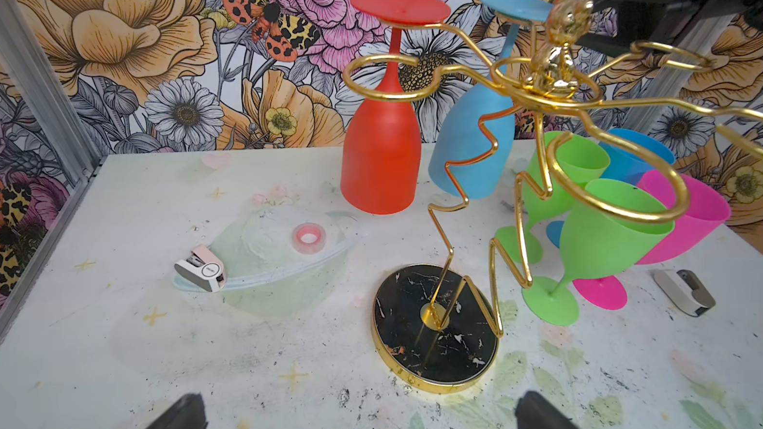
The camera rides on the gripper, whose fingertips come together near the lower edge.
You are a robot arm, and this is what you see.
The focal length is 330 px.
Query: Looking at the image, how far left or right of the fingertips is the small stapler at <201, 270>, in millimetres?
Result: 198 millimeters to the left, roughly.
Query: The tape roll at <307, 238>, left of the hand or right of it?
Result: That's left.
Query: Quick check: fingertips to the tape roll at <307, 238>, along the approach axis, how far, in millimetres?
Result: The tape roll at <307, 238>: 372 millimeters.
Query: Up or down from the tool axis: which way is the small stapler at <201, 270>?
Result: It's down in the gripper's frame.
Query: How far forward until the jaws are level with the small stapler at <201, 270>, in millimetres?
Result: 286 millimeters more.
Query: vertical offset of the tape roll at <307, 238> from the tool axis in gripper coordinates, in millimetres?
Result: Go 147 millimeters down.
